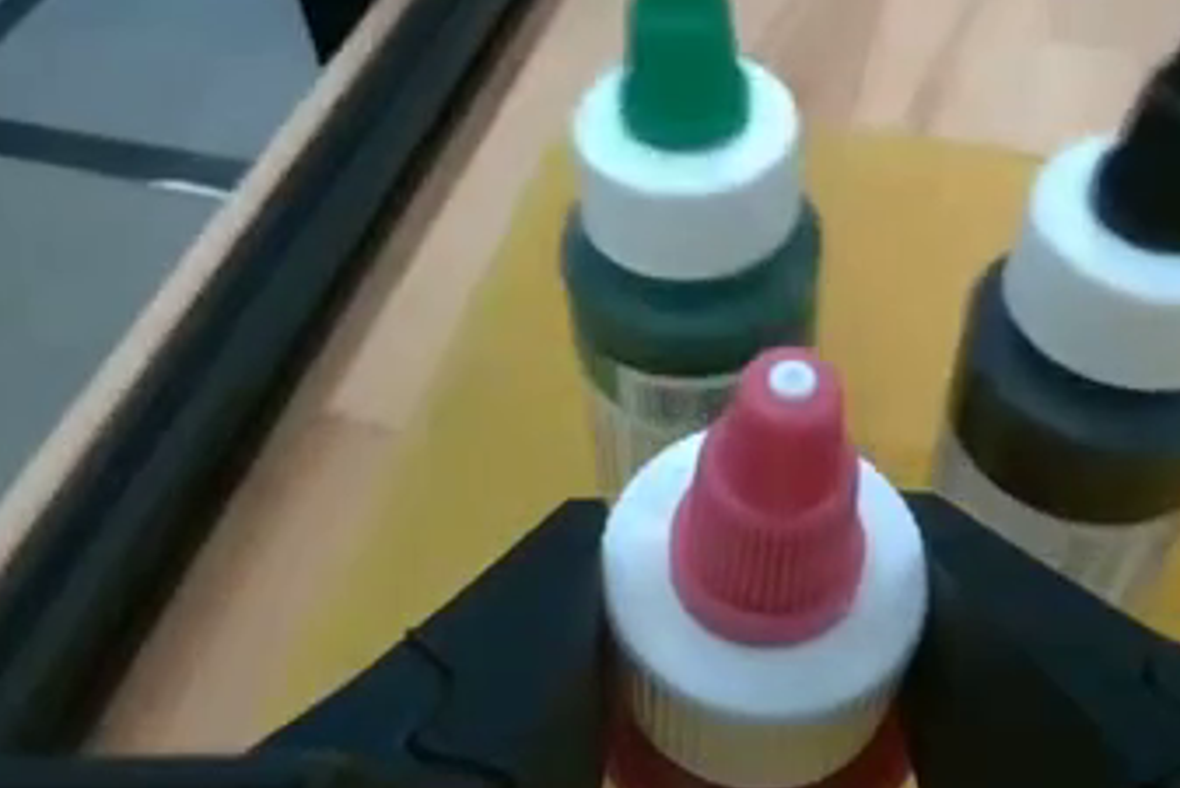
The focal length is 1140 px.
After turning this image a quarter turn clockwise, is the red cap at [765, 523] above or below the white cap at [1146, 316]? above
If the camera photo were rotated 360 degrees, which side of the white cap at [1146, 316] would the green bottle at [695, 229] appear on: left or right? left
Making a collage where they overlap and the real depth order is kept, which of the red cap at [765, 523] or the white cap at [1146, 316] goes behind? the white cap
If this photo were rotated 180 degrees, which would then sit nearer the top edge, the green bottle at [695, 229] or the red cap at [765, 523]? the red cap
